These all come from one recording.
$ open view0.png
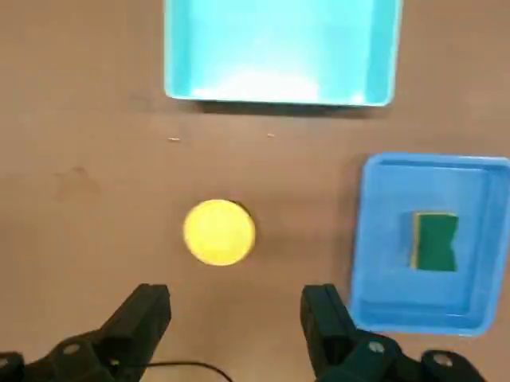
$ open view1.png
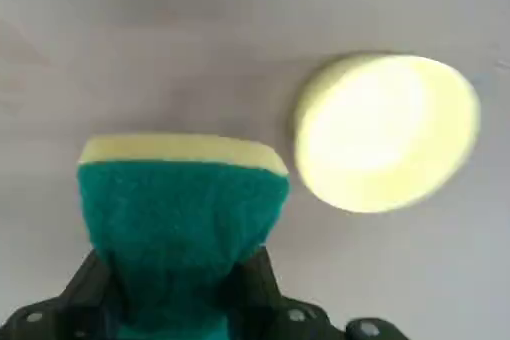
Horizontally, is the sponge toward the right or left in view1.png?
left
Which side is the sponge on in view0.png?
right
